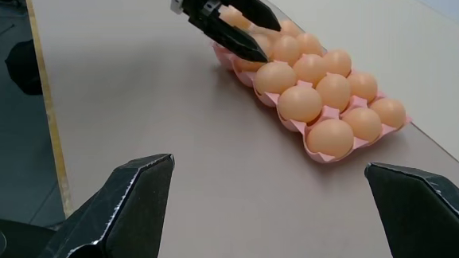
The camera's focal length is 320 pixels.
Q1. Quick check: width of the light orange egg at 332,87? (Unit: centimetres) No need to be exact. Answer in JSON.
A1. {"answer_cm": 4}

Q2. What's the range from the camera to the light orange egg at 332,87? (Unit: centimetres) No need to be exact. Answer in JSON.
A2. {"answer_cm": 33}

